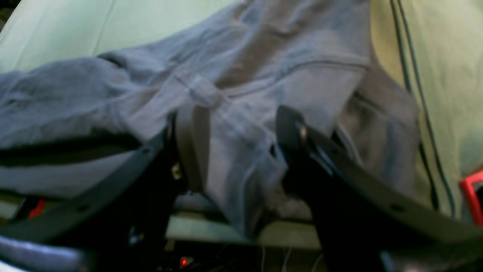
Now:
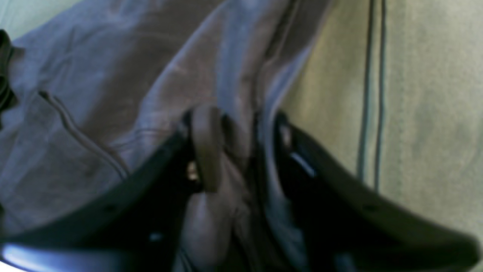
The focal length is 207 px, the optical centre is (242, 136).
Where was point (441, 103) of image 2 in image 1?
[451, 55]
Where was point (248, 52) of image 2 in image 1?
[325, 32]
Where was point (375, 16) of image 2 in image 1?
[397, 17]
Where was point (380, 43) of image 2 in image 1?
[404, 30]
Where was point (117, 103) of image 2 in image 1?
[240, 64]
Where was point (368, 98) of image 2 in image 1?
[403, 57]
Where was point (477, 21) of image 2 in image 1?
[460, 15]
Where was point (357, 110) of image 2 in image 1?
[398, 64]
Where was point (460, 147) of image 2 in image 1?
[471, 76]
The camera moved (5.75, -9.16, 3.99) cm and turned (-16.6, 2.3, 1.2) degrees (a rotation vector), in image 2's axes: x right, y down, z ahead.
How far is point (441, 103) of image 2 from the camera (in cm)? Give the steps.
In image 1: (451, 55)
Lens distortion: small
With the camera's turn undone = (451, 55) rotated by (16.6, -2.3, -1.2) degrees = (467, -25)
Parallax in y = -25 - 103 = -128 px
Pixels from centre = -25 - 136 = -161 px
Depth = (focal length * move down - pixels from centre * move ahead) / parallax = (207 * (-9.16) - (-161) * 3.99) / (-128) = (-1896.12 - (-642.39)) / (-128) = -1253.73 / (-128) = 9.8 cm
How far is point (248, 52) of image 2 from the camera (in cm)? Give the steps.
In image 1: (325, 32)
Lens distortion: small
With the camera's turn undone = (325, 32) rotated by (16.6, -2.3, -1.2) degrees = (330, -58)
Parallax in y = -58 - 52 = -110 px
Pixels from centre = -58 - 136 = -194 px
Depth = (focal length * move down - pixels from centre * move ahead) / parallax = (207 * (-9.16) - (-194) * 3.99) / (-110) = (-1896.12 - (-774.06)) / (-110) = -1122.06 / (-110) = 10.2 cm
